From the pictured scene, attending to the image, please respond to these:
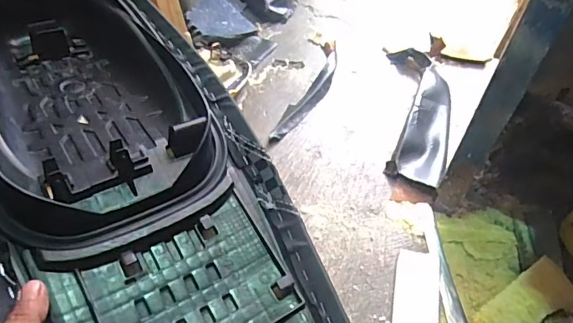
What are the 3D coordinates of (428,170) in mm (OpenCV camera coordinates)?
(290, 18, 951)

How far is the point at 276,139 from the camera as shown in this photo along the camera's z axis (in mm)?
1010

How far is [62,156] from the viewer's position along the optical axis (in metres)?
0.422

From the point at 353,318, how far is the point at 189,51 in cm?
51.2

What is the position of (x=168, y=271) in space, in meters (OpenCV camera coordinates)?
(-0.104, 0.096, 0.409)

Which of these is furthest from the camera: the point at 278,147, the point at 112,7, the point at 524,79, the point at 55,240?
the point at 278,147

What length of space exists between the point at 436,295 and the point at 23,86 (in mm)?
687

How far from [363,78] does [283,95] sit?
212 mm

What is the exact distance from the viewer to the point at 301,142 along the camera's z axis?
3.316ft

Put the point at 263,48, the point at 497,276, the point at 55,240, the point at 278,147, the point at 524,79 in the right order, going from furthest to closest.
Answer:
the point at 263,48 → the point at 278,147 → the point at 497,276 → the point at 524,79 → the point at 55,240

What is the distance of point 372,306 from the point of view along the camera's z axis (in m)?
0.791

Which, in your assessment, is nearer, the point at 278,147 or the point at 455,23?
the point at 278,147

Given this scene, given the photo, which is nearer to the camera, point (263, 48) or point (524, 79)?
point (524, 79)

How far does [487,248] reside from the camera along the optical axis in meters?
0.866

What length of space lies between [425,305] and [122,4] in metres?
0.649

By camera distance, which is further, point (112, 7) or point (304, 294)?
point (112, 7)

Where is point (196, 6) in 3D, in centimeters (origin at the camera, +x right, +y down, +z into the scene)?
(-23.8, -41.0, 123.6)

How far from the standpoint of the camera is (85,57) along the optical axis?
1.754 feet

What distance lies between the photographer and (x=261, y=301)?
16.16 inches

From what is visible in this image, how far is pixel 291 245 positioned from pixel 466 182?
493mm

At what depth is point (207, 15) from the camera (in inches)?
48.07

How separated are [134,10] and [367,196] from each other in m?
0.578

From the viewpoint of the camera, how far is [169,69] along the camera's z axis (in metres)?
0.493
